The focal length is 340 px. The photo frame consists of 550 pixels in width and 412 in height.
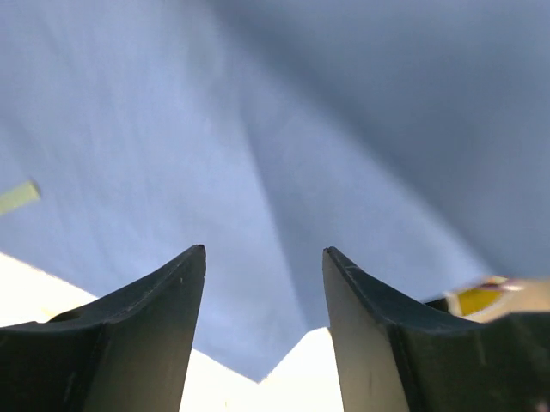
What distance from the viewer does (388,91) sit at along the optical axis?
22.2 cm

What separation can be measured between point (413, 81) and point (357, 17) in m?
0.06

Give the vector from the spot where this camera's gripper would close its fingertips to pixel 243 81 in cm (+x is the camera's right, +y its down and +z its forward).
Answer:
(-1.5, -10.1, 6.7)

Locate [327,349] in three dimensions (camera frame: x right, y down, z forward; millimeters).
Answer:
(54, 148, 355)

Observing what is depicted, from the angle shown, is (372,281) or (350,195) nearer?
(372,281)

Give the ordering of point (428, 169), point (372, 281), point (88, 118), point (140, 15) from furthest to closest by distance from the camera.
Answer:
point (428, 169) → point (88, 118) → point (140, 15) → point (372, 281)

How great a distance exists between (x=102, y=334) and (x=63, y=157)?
0.22 meters

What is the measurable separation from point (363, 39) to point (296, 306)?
0.23m

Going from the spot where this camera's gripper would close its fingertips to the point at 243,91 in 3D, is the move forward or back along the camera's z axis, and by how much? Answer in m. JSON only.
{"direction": "forward", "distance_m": 0.070}

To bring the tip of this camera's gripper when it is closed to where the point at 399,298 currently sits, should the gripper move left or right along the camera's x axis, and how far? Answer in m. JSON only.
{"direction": "right", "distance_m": 0.038}

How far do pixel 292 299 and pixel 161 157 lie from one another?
0.17 meters

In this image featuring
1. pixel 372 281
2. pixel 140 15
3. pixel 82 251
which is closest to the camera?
pixel 372 281

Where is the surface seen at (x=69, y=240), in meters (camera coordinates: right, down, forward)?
(-0.170, 0.025, 0.272)

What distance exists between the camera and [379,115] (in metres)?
0.23

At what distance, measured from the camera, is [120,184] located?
9.80 inches

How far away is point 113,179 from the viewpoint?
9.71 inches

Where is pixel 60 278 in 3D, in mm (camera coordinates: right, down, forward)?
(-190, 60, 292)

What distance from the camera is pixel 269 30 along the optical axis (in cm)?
20.2

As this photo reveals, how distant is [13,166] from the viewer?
0.780ft

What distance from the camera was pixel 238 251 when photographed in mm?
284

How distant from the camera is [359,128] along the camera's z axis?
234 millimetres

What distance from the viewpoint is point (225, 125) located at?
230mm

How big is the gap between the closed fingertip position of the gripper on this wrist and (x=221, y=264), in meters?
0.15

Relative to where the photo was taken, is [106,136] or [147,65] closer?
[147,65]

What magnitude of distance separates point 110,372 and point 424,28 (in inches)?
9.19

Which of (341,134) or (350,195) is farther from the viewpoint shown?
(350,195)

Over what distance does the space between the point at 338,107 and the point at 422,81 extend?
5.7 cm
